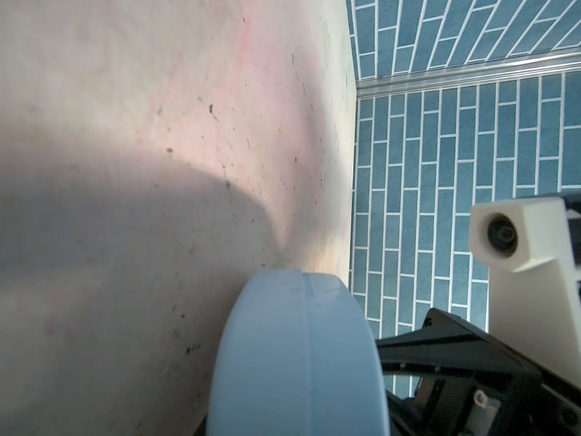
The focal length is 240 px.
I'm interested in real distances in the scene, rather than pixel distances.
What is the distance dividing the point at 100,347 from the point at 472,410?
0.472ft

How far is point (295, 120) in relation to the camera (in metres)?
0.18

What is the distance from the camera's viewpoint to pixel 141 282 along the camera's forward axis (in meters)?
0.07

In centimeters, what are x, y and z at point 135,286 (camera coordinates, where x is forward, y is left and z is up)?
(6.3, 4.0, -1.7)

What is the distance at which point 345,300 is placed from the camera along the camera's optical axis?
89 millimetres

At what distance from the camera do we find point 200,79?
3.35 inches

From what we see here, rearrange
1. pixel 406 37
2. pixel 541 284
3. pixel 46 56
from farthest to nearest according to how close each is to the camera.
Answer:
pixel 406 37, pixel 541 284, pixel 46 56

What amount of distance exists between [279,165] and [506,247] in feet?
0.39

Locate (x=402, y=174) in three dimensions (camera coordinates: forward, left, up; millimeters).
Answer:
(669, -308, 108)

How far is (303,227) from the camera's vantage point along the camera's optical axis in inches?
8.08

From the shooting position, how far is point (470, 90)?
2.043 feet

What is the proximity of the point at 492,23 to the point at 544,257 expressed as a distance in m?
0.62

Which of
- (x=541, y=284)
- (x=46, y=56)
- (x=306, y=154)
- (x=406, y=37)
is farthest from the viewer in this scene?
(x=406, y=37)

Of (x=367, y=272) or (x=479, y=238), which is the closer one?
(x=479, y=238)

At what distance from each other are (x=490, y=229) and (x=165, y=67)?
14.0 centimetres

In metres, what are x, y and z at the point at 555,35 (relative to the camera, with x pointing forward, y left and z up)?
(0.512, -0.538, 0.348)

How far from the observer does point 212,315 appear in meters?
0.09

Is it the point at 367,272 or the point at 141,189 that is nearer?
the point at 141,189

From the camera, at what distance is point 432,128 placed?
649mm

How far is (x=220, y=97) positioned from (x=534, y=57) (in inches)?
31.49

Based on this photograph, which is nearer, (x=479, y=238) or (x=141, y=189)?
(x=141, y=189)

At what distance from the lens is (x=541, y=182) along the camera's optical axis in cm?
56.0

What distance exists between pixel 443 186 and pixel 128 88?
72.0 centimetres
